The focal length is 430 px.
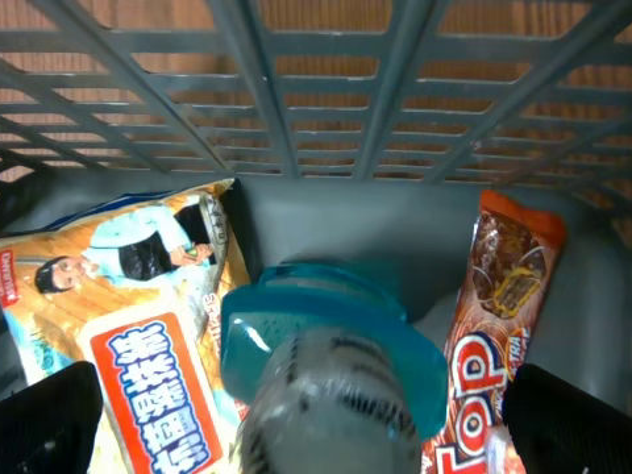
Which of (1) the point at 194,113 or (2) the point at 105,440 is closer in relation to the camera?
(1) the point at 194,113

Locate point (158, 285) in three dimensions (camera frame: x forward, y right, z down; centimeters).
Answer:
(20.6, -7.7, 2.4)

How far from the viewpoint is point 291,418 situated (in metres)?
0.067

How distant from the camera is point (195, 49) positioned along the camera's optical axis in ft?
0.328

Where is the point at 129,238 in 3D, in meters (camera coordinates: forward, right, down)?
(0.204, -0.090, 0.001)

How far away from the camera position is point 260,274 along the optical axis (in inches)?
9.45

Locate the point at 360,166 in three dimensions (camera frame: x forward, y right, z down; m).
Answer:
(0.203, 0.021, -0.033)

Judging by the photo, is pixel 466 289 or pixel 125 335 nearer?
pixel 125 335

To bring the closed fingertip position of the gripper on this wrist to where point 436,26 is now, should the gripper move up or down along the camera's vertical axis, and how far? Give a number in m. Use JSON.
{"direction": "up", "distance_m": 0.077}

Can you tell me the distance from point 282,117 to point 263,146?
36 mm

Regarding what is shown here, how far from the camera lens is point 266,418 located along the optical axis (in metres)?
0.069

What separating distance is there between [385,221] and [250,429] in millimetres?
182

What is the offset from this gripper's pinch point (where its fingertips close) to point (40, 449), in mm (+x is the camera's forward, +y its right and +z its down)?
(-18, -47, 6)

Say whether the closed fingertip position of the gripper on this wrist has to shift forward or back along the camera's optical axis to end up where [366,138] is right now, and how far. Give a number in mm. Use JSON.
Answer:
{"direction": "forward", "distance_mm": 68}

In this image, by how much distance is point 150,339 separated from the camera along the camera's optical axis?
8.16 inches

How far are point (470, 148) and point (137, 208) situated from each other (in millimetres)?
157

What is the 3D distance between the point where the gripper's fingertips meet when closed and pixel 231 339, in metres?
0.033

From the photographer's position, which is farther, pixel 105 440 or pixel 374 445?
pixel 105 440

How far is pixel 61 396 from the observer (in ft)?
0.266

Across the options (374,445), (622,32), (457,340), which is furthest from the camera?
(457,340)

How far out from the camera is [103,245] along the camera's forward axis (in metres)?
0.201

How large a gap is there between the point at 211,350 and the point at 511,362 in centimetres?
15.7

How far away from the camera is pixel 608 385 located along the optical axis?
0.231 meters

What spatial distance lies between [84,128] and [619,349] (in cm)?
27.9

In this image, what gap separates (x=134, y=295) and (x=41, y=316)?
0.138 ft

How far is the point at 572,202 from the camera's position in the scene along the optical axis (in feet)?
0.762

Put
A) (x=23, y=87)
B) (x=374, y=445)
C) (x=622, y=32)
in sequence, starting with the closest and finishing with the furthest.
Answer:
(x=374, y=445)
(x=622, y=32)
(x=23, y=87)
